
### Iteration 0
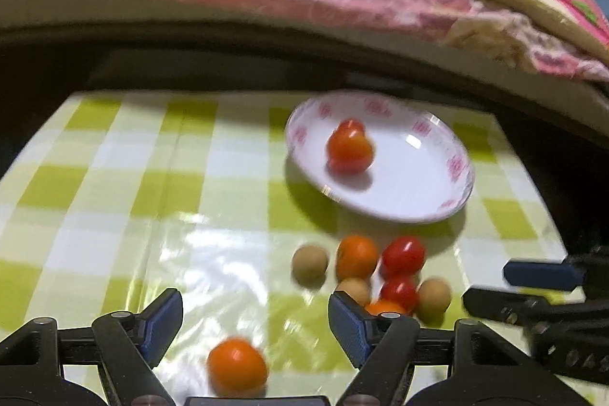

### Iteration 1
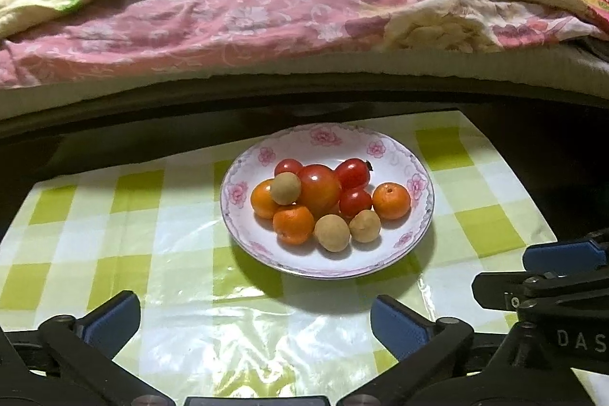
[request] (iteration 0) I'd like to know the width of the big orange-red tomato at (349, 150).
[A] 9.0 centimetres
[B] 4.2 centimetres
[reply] B
